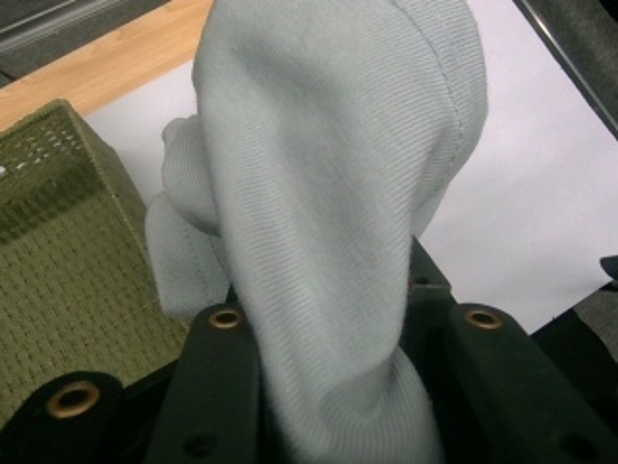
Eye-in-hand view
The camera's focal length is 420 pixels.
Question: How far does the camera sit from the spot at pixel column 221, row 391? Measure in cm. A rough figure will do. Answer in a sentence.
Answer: In this image, the depth of the spot at pixel column 221, row 391 is roughly 6 cm.

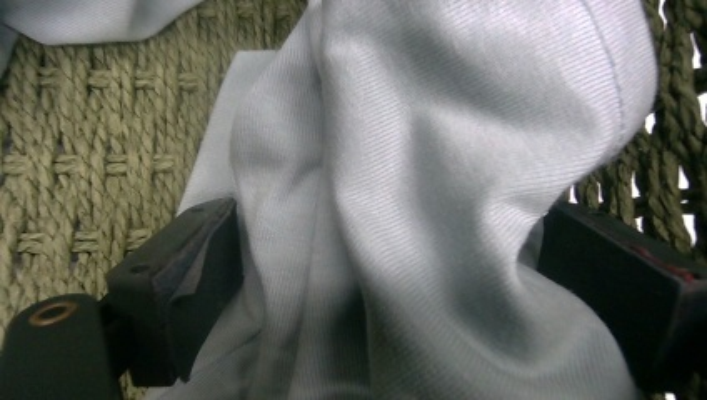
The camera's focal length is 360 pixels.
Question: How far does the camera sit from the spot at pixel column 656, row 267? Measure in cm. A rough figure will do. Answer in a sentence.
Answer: In this image, the depth of the spot at pixel column 656, row 267 is roughly 6 cm.

